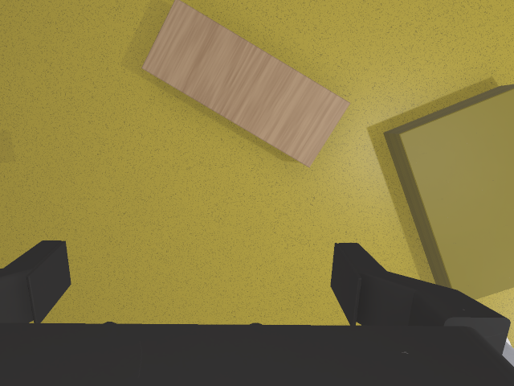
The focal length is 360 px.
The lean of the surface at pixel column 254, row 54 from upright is 90°.
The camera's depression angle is 79°.
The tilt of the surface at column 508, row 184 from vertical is 90°.
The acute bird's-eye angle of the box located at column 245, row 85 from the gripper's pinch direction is 30°.
